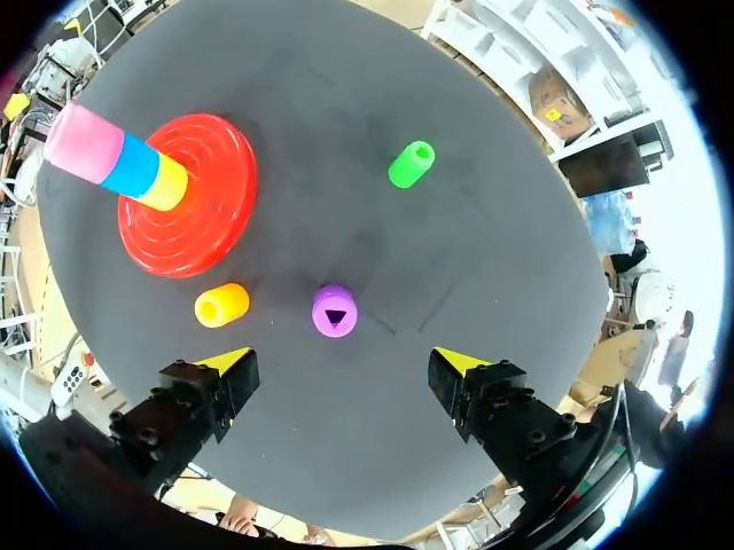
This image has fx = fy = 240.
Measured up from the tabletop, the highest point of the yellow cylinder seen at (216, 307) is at 5.4 centimetres.
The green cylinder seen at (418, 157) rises 5.3 centimetres from the tabletop.
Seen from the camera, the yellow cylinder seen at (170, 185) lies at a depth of 15.0 centimetres.
